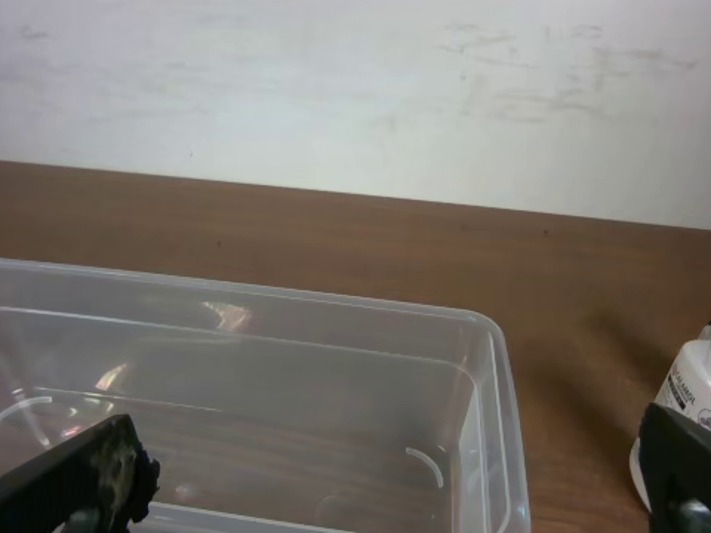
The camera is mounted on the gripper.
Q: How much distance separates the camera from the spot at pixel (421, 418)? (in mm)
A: 292 mm
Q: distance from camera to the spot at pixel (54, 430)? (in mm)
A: 306 mm
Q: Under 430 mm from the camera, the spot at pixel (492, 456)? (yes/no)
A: Yes
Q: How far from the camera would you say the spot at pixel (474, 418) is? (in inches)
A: 9.5 in
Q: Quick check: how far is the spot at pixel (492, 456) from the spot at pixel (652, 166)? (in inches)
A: 20.1 in
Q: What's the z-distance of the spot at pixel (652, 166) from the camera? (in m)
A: 0.557 m
